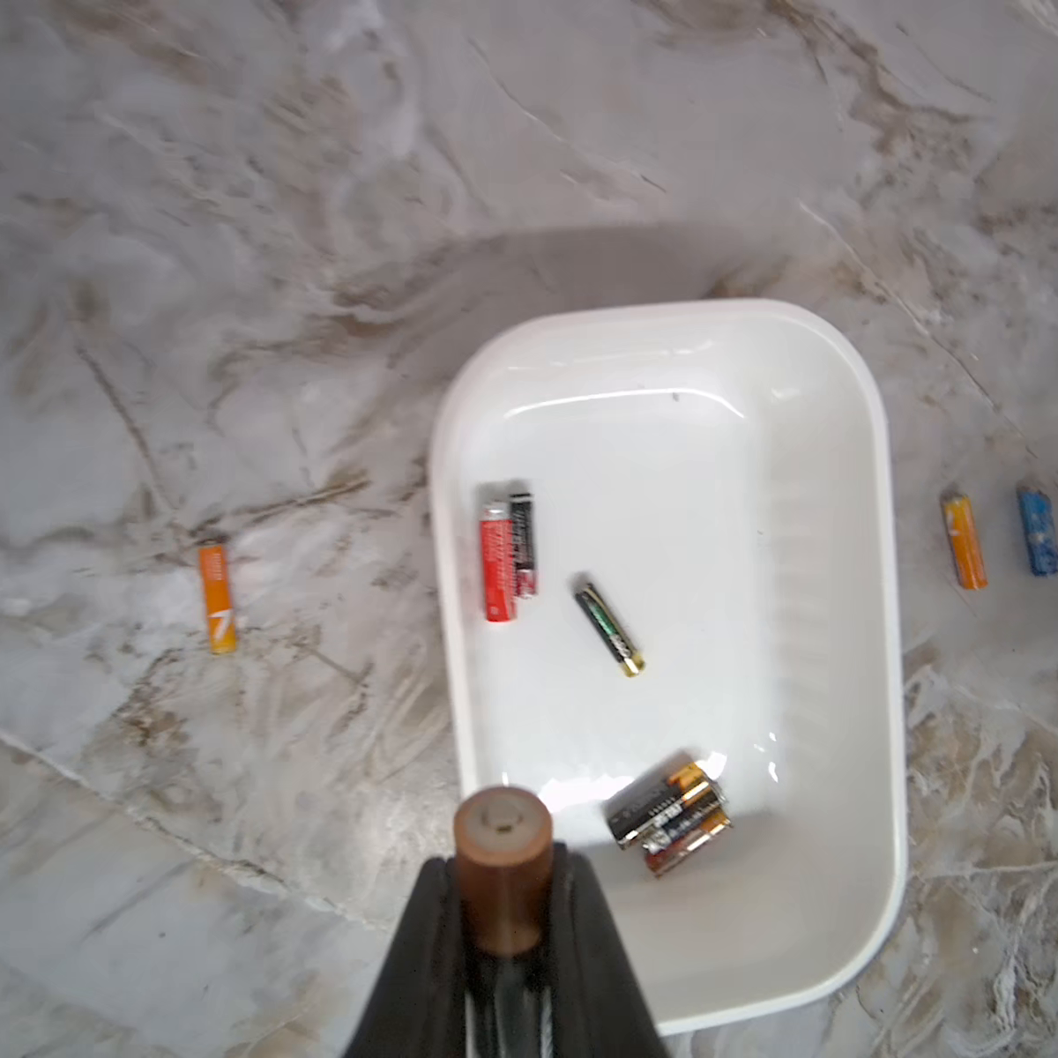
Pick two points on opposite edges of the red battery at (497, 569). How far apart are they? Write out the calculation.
Real size ≈ 4.8 cm
Edges: (494, 503), (501, 621)
Size in pixels = sqrt((501 - 494)^2 + (621 - 503)^2) = 118 px
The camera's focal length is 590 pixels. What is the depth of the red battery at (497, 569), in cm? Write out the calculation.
Distance = focal length * real size / size in pixels = 590 * 4.8 / 118 = 24.0 cm
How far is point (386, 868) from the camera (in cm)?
26.8
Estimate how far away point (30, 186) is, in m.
0.234
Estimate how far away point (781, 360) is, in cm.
22.6
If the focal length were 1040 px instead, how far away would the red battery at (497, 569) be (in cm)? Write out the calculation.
Distance = focal length * real size / size in pixels = 1040 * 4.8 / 118 = 42.3 cm
